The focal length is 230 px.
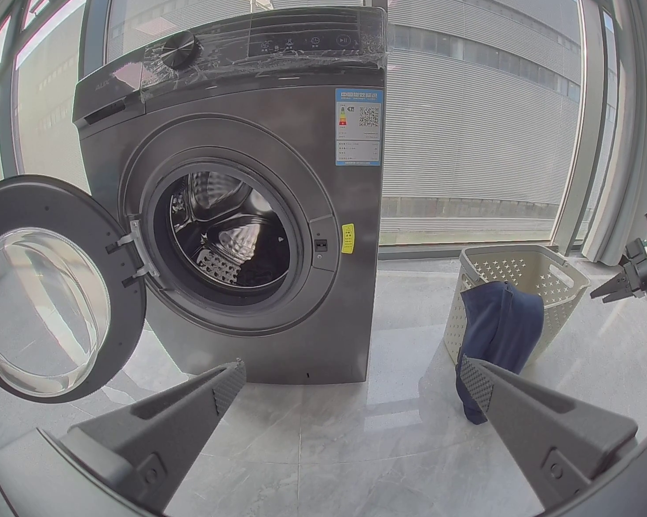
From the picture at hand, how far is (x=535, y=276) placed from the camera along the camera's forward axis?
0.596 m

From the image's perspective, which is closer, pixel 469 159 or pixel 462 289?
pixel 462 289

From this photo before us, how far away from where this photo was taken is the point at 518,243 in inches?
49.03

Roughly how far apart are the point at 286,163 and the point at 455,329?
26.03 inches

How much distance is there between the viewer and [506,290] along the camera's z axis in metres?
0.378

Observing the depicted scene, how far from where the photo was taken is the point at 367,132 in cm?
29.2

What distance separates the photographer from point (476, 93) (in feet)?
2.696

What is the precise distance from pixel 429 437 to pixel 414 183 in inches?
42.85

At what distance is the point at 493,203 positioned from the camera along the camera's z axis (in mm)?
1129

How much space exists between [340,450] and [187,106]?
76.6cm

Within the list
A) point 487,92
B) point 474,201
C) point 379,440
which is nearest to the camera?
point 379,440

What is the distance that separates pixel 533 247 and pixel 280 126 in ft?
2.727

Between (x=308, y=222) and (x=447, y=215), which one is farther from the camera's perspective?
(x=447, y=215)

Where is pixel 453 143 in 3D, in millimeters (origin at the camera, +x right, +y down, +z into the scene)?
(653, -589, 970)

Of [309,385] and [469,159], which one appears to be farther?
[469,159]

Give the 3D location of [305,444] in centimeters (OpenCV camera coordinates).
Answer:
(-5.5, 47.0, 48.6)

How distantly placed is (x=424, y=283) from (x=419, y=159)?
2.040 ft

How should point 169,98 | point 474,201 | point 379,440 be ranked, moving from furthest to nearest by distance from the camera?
point 474,201
point 379,440
point 169,98

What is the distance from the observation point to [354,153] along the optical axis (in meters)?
0.309

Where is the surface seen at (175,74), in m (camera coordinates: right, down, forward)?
(-0.226, -0.265, 0.244)

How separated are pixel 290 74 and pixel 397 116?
0.881m

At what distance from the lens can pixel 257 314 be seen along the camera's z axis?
1.590 ft

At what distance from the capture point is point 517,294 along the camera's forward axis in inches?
14.77
